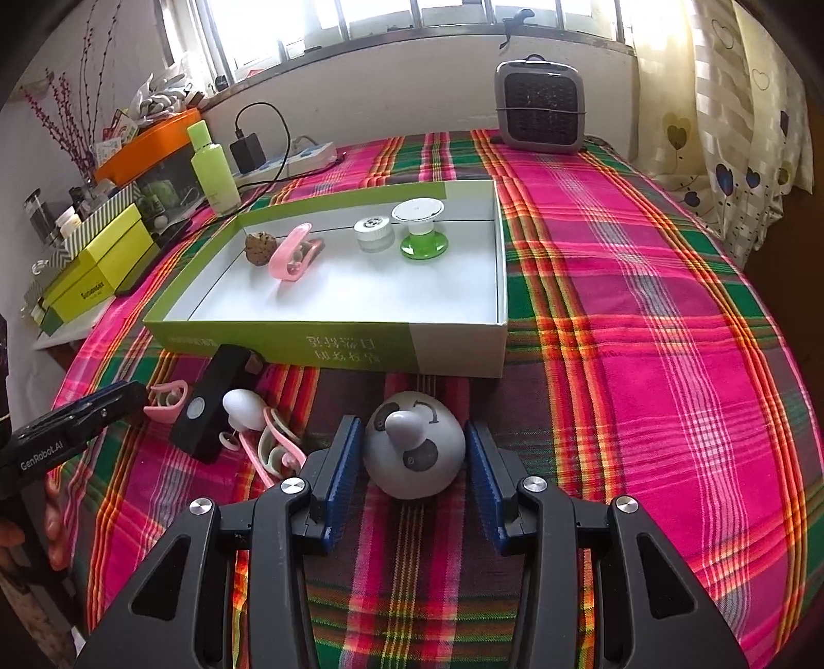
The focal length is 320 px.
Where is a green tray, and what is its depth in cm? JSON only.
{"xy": [330, 337], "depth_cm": 13.7}
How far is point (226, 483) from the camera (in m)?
0.126
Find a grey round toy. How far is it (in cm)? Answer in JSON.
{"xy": [412, 451], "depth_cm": 10.5}
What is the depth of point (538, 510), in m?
0.067
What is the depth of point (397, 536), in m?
0.104
